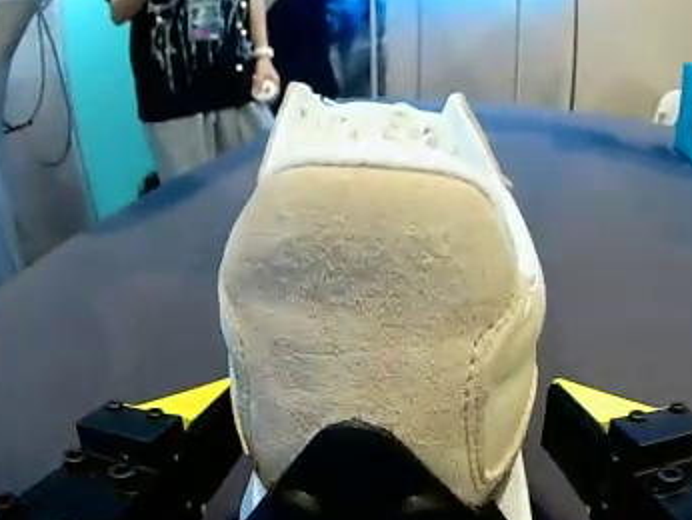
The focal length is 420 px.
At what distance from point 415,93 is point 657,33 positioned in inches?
48.39

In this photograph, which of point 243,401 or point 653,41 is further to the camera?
point 653,41

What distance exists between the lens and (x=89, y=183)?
2000 mm

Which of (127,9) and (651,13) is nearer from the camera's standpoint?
(127,9)

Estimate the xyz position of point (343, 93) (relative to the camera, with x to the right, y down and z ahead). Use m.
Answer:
(-0.030, -0.877, 2.101)

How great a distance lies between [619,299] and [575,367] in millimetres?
70

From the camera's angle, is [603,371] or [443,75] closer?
[603,371]

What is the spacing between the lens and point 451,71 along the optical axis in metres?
1.800

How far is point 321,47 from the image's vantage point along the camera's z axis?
6.279 feet

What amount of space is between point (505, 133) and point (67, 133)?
2.187 metres

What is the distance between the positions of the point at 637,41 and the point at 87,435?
2.086 metres

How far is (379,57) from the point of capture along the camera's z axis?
193.4 cm

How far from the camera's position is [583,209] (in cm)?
32.1

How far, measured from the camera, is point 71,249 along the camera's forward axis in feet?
1.055

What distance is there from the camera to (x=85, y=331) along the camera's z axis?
221mm

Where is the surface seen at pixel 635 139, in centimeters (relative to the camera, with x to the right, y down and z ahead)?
(44.8, -18.7, 52.6)

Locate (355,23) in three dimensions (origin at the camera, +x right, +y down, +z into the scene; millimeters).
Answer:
(18, -1191, 1889)

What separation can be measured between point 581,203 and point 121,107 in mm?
2408

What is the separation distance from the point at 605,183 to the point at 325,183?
421mm

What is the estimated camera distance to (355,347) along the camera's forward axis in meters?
0.056

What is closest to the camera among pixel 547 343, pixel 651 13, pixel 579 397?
pixel 579 397

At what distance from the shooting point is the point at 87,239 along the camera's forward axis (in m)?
0.336

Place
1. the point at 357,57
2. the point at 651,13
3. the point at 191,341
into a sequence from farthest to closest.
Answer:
1. the point at 357,57
2. the point at 651,13
3. the point at 191,341
